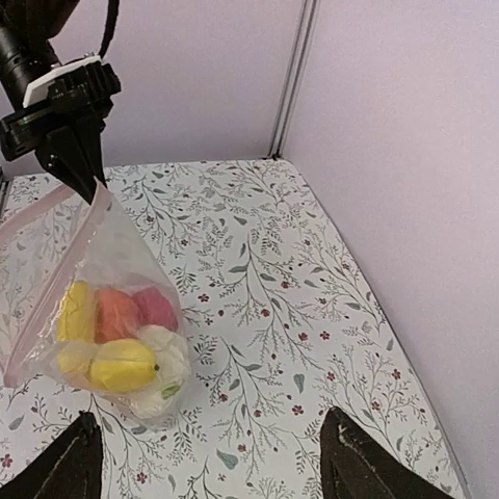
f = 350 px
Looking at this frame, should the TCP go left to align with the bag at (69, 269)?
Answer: yes
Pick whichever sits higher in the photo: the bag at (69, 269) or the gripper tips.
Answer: the bag at (69, 269)
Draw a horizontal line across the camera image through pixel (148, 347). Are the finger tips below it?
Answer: yes
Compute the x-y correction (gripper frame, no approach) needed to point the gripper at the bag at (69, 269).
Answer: left: 0.097 metres; down: 0.028 metres
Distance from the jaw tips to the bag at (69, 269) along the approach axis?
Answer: 0.146 metres
